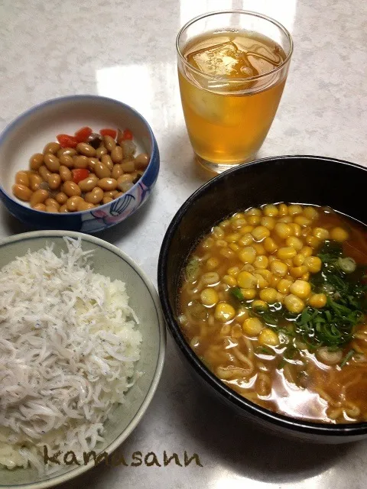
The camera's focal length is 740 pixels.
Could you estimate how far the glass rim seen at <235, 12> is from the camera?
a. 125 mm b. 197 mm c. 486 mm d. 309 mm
c. 486 mm
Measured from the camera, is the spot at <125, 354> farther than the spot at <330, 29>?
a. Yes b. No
b. No
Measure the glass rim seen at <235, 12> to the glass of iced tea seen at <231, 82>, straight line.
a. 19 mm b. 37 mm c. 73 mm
c. 73 mm
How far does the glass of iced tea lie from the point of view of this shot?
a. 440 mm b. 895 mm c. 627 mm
a. 440 mm
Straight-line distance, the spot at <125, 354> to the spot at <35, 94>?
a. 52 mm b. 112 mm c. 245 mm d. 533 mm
c. 245 mm
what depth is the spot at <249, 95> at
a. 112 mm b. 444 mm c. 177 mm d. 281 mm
b. 444 mm
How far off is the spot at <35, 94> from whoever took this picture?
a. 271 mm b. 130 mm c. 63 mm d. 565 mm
d. 565 mm
